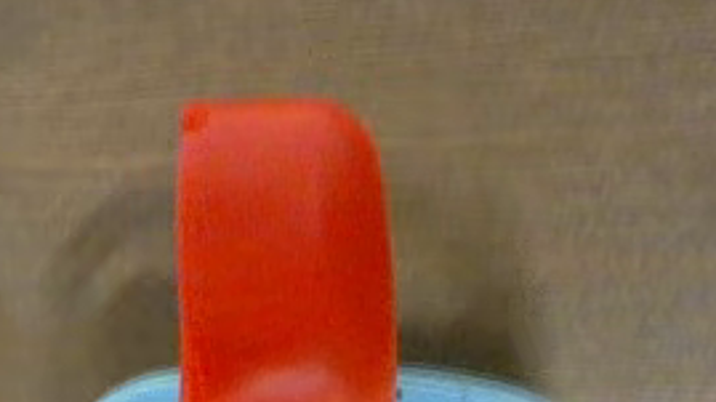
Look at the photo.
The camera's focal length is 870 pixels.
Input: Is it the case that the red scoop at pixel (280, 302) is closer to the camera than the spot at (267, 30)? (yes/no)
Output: yes
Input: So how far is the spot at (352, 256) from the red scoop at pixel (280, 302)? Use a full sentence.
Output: The red scoop at pixel (280, 302) lies at a distance from the spot at (352, 256) of about 1.0cm.
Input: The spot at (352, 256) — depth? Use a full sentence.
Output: In this image, the depth of the spot at (352, 256) is roughly 10.0cm.
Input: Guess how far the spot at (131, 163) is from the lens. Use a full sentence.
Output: From where the picture was taken, the spot at (131, 163) is about 31.8cm away.
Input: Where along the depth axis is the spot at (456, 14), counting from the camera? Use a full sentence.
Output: The camera sees the spot at (456, 14) at a depth of 30.3cm.
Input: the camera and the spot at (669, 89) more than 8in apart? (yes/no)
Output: yes
